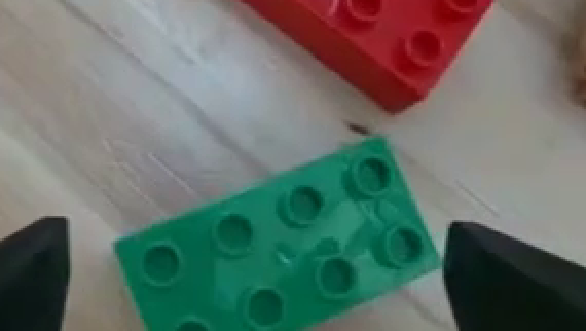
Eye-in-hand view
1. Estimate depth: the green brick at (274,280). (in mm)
139 mm.
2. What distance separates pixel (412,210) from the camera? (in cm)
14.7 cm.
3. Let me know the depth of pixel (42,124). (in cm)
15.3 cm.
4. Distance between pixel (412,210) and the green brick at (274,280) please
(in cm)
3.3 cm.
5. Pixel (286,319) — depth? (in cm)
13.8 cm.
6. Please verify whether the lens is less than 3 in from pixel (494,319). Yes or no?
No.
